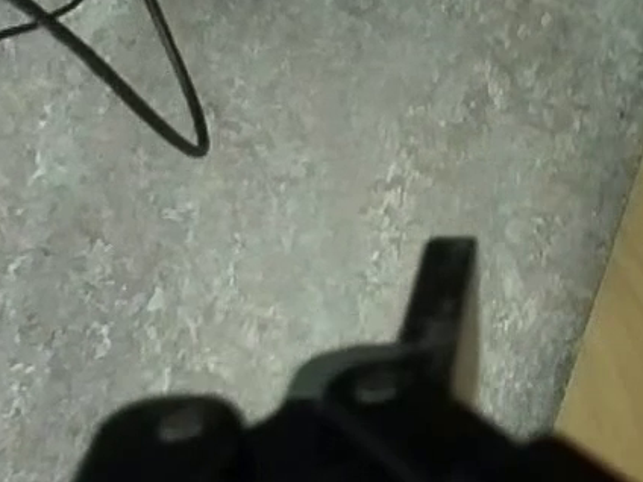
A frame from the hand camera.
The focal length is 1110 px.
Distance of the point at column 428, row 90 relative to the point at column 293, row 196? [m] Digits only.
0.170
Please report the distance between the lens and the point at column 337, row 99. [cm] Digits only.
110.3
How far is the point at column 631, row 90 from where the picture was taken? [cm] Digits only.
106.3
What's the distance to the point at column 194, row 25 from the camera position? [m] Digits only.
1.107
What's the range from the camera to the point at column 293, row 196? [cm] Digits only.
112.9
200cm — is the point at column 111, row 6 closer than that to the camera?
Yes.
